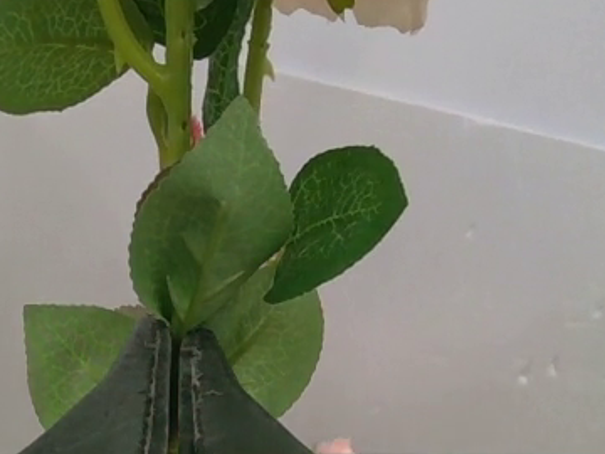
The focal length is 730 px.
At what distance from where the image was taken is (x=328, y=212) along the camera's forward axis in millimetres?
143

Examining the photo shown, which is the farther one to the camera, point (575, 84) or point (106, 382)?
point (575, 84)

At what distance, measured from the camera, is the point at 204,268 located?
130 millimetres

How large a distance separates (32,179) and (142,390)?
1.184 ft

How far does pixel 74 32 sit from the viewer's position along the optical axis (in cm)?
12.9

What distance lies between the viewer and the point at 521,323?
393 millimetres

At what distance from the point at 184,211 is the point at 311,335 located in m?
0.045

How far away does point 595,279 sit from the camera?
38.2cm

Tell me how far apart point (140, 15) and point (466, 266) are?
291 mm

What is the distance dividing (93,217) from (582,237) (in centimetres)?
26.6

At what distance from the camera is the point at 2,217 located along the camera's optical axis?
1.436 ft

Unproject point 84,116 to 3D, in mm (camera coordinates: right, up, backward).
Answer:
(-128, 64, -414)

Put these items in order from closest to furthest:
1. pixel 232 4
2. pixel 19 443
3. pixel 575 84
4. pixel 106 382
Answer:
pixel 106 382, pixel 232 4, pixel 575 84, pixel 19 443

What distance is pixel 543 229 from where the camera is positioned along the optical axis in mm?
381

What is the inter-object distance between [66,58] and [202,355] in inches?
2.36

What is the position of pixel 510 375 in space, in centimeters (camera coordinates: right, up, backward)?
(10.7, -7.9, -40.0)

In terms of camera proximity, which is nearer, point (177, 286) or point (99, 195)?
point (177, 286)

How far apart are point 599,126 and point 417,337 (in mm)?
136

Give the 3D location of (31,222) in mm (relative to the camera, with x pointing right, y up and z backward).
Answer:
(-170, 3, -436)

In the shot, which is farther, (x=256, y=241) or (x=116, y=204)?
(x=116, y=204)

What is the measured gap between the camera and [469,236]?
38.8cm

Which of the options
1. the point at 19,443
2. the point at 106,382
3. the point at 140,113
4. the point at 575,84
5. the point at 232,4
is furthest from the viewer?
the point at 19,443

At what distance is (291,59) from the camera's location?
38.8 centimetres
